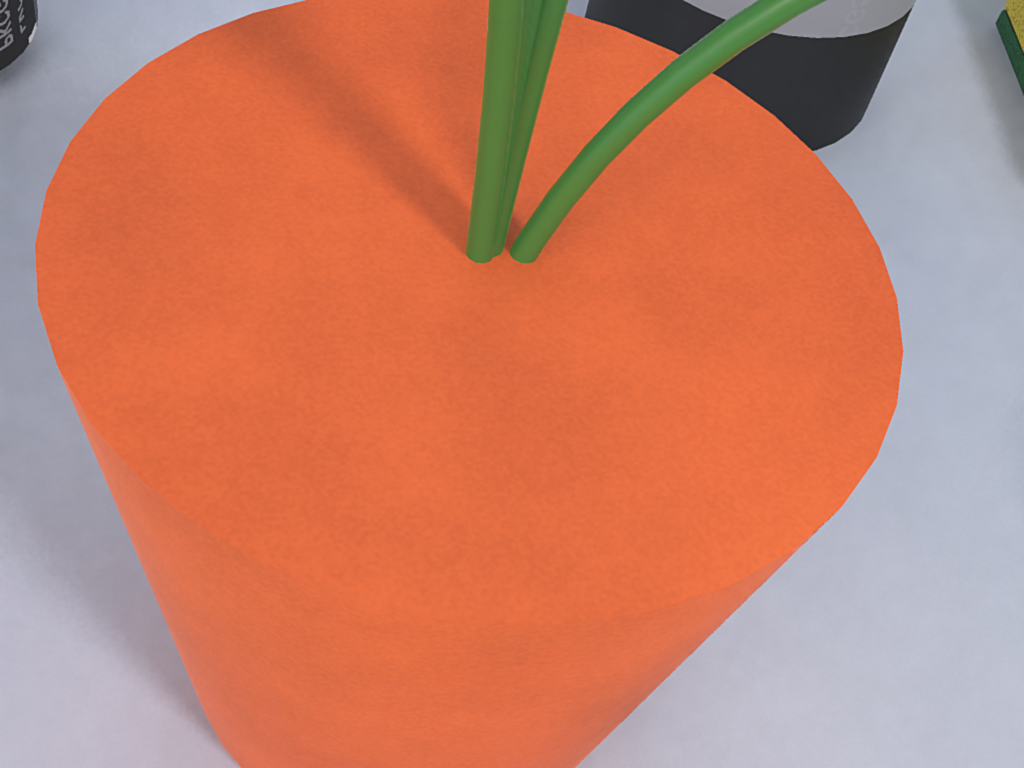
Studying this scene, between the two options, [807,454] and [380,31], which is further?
[380,31]

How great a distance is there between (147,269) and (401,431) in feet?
0.132

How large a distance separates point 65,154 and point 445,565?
8.1 centimetres

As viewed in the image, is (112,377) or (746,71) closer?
(112,377)

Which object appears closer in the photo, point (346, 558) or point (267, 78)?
point (346, 558)

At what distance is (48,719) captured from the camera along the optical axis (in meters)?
0.246

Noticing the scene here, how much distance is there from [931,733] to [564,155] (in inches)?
5.73

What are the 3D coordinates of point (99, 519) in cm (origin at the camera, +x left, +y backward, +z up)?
(8.2, -27.4, -2.7)

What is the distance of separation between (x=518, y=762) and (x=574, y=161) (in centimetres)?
9.1

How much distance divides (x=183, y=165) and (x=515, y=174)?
0.048 m

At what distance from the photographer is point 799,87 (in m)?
0.365

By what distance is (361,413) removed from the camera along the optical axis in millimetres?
167

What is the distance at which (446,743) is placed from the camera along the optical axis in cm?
19.1

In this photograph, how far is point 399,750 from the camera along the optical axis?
0.196 metres

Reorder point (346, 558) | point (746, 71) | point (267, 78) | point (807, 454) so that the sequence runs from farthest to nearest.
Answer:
point (746, 71) > point (267, 78) > point (807, 454) > point (346, 558)

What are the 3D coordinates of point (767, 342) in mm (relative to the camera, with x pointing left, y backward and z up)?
(-34, -186, 6)

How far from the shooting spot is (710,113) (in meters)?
0.216

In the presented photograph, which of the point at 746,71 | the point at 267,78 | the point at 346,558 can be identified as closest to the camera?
the point at 346,558

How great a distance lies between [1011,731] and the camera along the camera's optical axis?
277 mm

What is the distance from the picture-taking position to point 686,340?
18.4 cm

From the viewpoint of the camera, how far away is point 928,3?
0.448 m

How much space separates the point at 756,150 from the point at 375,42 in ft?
0.201

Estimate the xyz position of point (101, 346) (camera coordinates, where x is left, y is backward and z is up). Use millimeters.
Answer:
(50, -167, 5)
